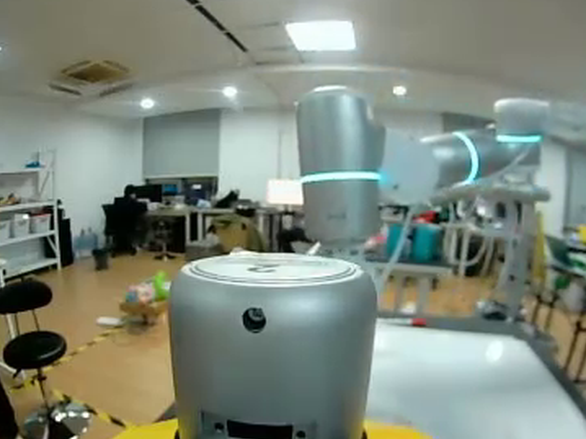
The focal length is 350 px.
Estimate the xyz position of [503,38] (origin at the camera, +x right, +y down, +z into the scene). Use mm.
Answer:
(1922, -1761, 2444)

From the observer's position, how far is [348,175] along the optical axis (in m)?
0.40

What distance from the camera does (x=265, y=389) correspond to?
64 millimetres

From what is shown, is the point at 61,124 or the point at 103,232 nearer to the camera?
the point at 61,124

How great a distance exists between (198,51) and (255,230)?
7.061 feet

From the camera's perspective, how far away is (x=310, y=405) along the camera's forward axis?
6.5 centimetres

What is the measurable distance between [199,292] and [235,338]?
12 millimetres

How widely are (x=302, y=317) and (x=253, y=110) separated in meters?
5.61

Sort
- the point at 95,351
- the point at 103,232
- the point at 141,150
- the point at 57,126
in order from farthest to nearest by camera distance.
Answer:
the point at 141,150 → the point at 103,232 → the point at 57,126 → the point at 95,351

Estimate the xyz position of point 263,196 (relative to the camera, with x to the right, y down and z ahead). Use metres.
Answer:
(-0.453, -0.360, 5.380)

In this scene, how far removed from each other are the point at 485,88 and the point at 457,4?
187.2 centimetres

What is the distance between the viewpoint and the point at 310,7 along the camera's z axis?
2.53 m

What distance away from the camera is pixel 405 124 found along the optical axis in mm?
4893

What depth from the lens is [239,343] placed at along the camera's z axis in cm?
6.6

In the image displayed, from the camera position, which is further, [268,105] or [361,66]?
[268,105]

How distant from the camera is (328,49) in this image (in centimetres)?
343.3

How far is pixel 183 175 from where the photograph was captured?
5612 mm

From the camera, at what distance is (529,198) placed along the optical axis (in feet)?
5.80

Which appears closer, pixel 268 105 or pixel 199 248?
pixel 199 248

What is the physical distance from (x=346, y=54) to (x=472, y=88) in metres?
1.66

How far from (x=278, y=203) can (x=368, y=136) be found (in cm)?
460.3

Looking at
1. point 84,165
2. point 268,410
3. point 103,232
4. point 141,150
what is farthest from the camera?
point 141,150

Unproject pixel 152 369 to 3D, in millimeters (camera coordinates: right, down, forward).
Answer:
(-862, 898, 1844)
